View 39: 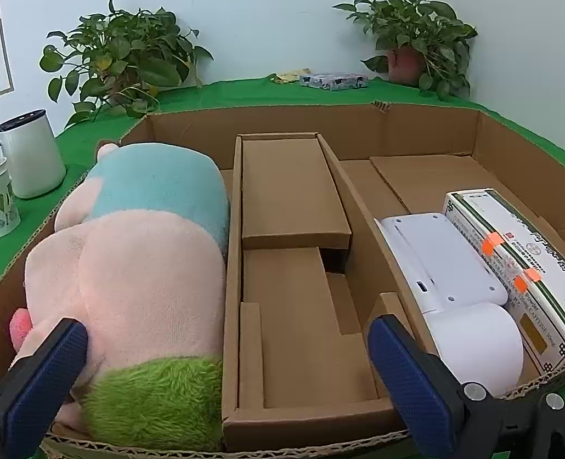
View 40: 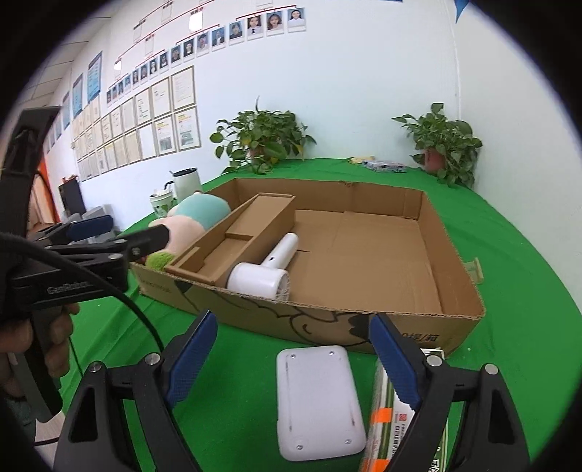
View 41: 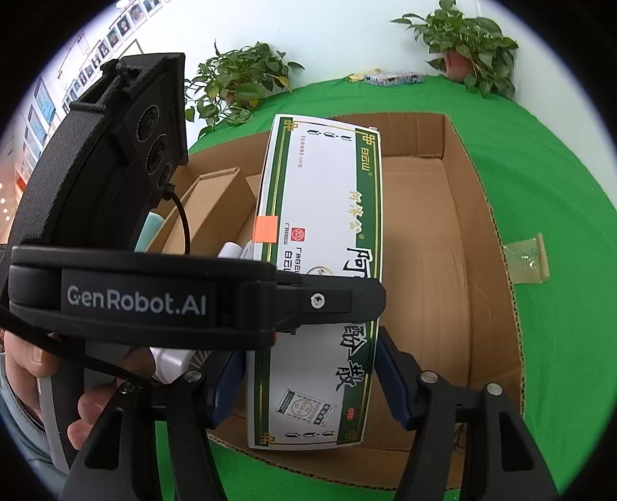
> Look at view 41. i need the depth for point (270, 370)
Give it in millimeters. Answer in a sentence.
Point (270, 370) sits about 98 mm away.
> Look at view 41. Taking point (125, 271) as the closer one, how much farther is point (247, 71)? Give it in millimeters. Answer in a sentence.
Point (247, 71) is farther by 632 mm.
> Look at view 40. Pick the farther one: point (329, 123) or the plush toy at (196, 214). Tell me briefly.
Point (329, 123), I'd say.
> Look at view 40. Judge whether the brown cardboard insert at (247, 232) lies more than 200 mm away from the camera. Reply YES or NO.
YES
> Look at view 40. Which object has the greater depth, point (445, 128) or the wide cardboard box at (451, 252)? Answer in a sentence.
That's point (445, 128).
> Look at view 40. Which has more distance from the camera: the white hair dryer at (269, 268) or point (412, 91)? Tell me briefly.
Point (412, 91).
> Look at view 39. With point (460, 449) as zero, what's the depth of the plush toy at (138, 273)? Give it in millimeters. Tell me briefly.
Roughly 61 mm farther from the camera.
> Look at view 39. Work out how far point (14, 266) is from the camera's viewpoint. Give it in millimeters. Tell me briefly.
About 130 mm from the camera.
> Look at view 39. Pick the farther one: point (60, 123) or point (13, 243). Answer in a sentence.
I'd go with point (60, 123).
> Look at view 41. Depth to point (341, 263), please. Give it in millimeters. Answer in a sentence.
That's 110 mm.
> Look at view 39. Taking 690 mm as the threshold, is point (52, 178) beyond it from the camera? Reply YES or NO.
NO
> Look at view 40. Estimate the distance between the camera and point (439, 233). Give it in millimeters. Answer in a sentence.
It's about 289 mm away.
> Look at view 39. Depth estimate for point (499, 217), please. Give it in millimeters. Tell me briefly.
About 224 mm from the camera.
